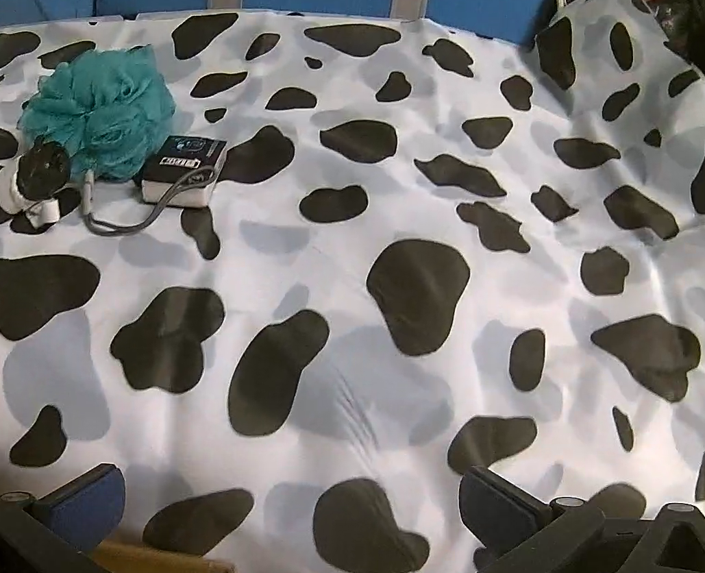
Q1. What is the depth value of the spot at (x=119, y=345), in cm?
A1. 27.9cm

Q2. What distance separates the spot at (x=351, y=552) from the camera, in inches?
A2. 10.2in

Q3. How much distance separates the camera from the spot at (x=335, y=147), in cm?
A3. 43.9cm

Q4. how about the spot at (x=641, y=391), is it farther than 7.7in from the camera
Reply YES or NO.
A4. YES

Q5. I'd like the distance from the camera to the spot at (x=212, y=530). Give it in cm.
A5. 24.7cm

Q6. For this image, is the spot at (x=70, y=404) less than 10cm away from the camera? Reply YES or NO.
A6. NO

